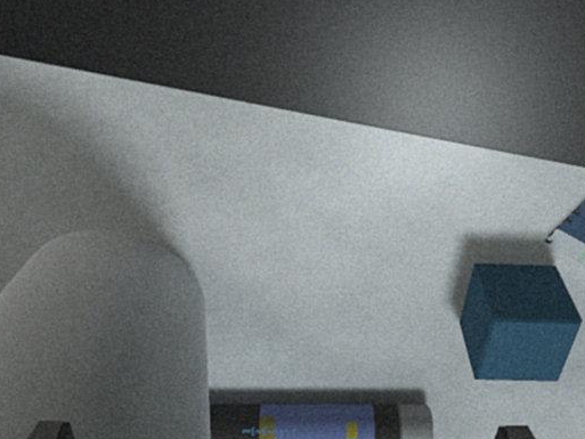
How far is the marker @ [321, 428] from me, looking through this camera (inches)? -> About 9.9 inches.
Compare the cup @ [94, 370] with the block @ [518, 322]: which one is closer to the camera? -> I'd say the cup.
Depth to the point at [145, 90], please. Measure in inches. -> The depth is 7.4 inches.
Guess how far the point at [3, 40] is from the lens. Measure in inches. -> Roughly 7.1 inches from the viewpoint.
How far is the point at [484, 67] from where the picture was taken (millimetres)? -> I'd estimate 181 millimetres.
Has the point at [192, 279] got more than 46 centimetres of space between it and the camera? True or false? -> False
